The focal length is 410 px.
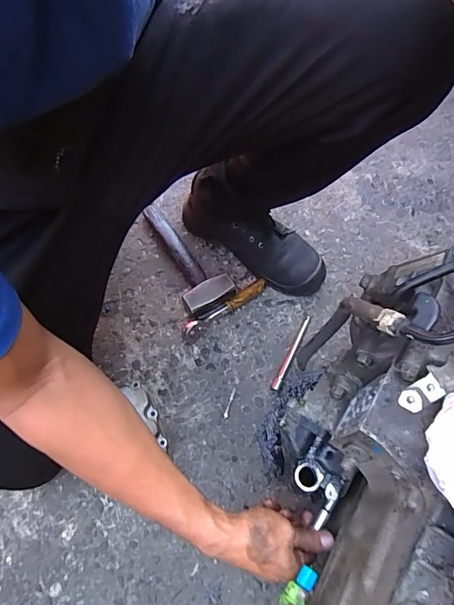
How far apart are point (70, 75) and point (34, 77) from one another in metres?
0.038

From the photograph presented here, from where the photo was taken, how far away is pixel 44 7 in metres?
0.234

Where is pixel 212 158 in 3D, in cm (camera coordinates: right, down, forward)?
(-1.6, -15.8, 45.0)

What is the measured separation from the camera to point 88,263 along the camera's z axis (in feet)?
1.582

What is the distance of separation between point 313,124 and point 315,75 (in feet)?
0.160

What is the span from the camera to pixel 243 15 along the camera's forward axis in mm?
394

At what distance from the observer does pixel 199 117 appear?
43.4 centimetres

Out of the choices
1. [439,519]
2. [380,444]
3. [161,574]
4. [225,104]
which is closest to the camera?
[439,519]

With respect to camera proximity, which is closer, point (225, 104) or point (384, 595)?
point (384, 595)

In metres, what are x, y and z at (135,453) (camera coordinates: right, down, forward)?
(-0.089, 0.146, 0.399)

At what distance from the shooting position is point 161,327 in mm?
714

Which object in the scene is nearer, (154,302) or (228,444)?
(228,444)

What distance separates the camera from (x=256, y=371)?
2.253 ft

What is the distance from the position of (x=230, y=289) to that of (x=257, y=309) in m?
0.063

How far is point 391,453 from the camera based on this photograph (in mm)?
345

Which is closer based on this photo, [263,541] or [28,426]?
[28,426]

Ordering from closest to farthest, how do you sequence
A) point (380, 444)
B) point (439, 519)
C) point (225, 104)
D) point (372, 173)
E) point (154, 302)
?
1. point (439, 519)
2. point (380, 444)
3. point (225, 104)
4. point (154, 302)
5. point (372, 173)

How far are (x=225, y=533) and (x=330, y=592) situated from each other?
0.112 m

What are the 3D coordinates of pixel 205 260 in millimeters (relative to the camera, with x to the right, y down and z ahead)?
(-40, -79, 775)

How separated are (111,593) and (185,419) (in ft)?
0.797

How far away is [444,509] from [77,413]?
0.315m

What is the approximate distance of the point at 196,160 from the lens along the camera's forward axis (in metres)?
0.450

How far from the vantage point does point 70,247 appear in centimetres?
45.7
